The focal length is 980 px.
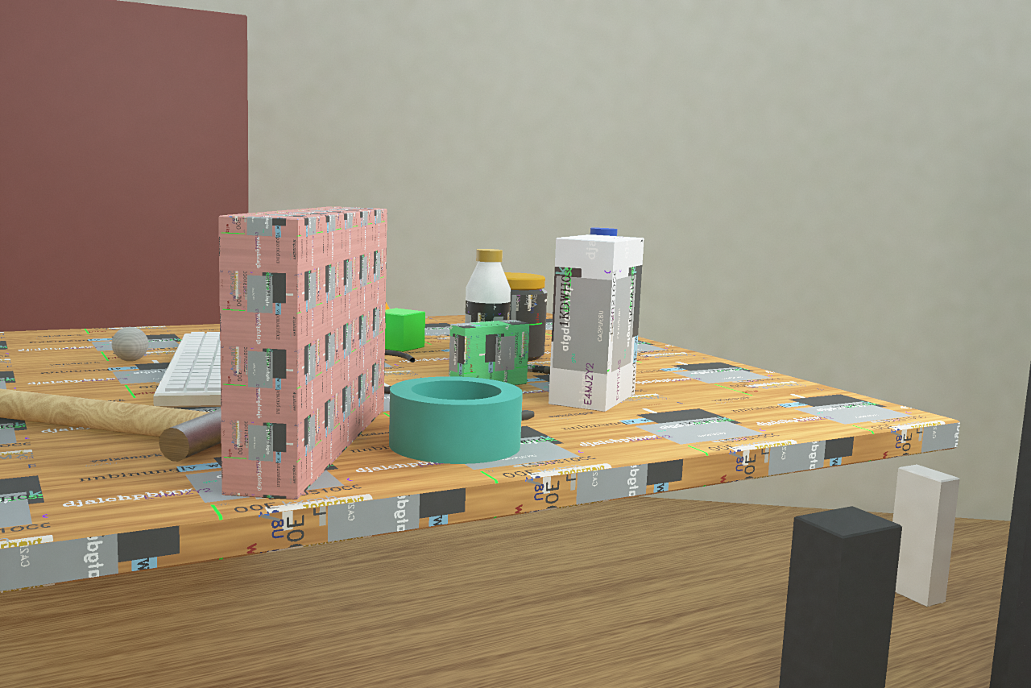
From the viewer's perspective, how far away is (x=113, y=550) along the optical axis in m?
0.605

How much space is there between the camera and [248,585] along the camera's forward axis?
2654 mm

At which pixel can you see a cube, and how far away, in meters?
[404,329], 1.255 meters

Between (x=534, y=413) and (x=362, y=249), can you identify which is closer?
(x=362, y=249)

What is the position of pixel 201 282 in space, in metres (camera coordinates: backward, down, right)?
(-2.776, -0.175, -0.892)

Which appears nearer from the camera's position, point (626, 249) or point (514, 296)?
point (626, 249)

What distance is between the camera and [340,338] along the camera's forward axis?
0.765 metres

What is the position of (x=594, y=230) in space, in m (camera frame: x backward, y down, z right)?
(-1.075, -0.125, 0.086)

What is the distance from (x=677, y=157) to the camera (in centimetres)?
333.8

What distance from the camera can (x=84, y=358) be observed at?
3.738ft

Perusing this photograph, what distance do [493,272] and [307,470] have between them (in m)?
0.461

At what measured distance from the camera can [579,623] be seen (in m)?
2.498

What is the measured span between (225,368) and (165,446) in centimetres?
13.1

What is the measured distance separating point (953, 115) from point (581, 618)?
2.068m

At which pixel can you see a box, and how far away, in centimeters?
(298, 342), 65.6 centimeters

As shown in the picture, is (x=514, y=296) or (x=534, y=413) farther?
(x=514, y=296)

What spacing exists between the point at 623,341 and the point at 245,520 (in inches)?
18.71

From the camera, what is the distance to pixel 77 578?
1.961 feet

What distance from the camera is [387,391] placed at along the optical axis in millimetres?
1010
